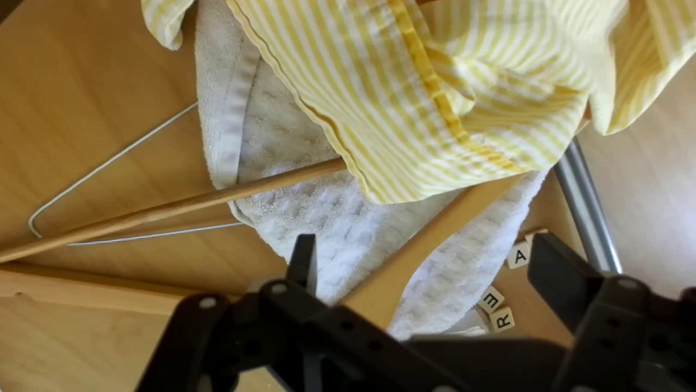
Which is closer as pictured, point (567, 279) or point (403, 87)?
point (567, 279)

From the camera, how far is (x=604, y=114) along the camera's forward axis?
10.19 inches

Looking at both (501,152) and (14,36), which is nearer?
(501,152)

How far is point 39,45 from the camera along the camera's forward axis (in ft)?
0.802

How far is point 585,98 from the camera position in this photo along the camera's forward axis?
8.71 inches

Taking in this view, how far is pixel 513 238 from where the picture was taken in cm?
29.6

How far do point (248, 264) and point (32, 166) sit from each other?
150 mm

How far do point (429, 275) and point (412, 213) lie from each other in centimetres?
5.3

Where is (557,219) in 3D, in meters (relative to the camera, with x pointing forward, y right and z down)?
(0.323, 0.167, 0.017)

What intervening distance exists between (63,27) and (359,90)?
19.7 cm

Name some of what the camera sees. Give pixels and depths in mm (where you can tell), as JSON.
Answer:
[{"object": "yellow striped cloth", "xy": [380, 108], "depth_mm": 183}, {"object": "wooden hanger", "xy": [462, 212]}, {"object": "white towel", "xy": [336, 218], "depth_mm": 279}, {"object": "table", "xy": [92, 82], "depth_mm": 252}]

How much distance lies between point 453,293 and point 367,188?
11.3cm

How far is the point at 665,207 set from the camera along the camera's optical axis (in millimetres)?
339

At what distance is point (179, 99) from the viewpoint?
262 mm

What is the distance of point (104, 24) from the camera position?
247 millimetres

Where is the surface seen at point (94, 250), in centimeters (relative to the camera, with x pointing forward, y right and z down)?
(27.1, -17.3, 3.5)

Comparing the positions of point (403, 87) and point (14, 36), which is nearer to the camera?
point (403, 87)

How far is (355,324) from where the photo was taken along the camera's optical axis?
0.092 metres
